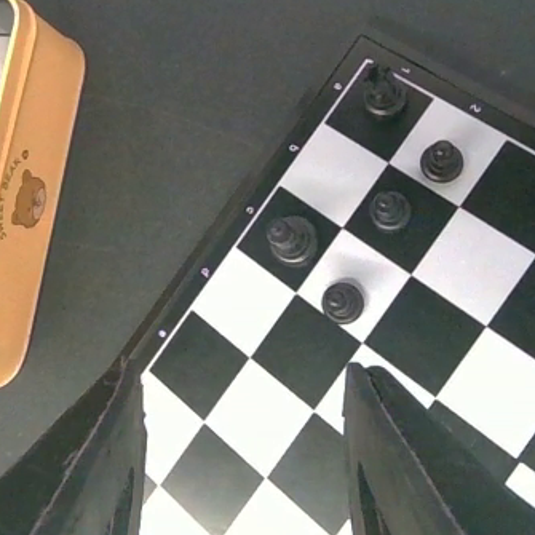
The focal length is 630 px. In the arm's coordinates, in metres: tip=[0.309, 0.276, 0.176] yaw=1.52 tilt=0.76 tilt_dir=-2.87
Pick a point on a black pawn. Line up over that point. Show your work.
Black pawn: at (443, 158)
Spot straight below the gripper: (360, 369)
Error right in the image: about 0.037 m
Error up in the image: about 0.077 m
Image right, in the arm's axes = (cos(yaw), sin(yaw)) = (cos(1.52), sin(1.52)) = (0.051, 0.999)
Image up, in the arm's axes = (-sin(yaw), cos(yaw)) = (-0.999, 0.051)
Move = error right * image right + error up * image up = 0.037 * (0.051, 0.999) + 0.077 * (-0.999, 0.051) = (-0.075, 0.041) m
New position = tip + move = (0.309, 0.276) + (-0.075, 0.041) = (0.234, 0.317) m
Distance to move = sqrt((-0.075)^2 + 0.041^2) = 0.085 m
Lined up before the move (within 0.02 m)? 0.085 >= 0.02, so no
